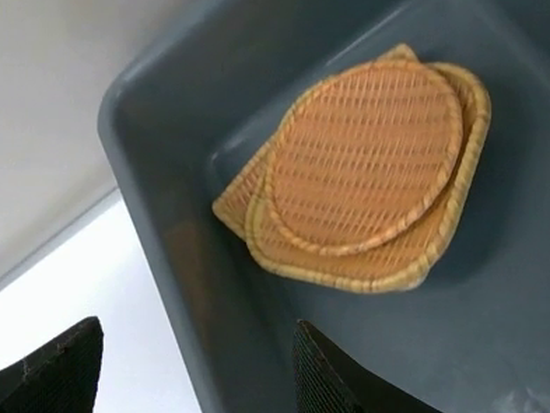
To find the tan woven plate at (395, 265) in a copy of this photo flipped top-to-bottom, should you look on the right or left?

Right

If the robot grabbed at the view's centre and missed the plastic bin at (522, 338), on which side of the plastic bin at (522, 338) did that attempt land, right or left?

Left

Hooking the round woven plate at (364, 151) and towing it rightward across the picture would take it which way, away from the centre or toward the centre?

Away from the centre

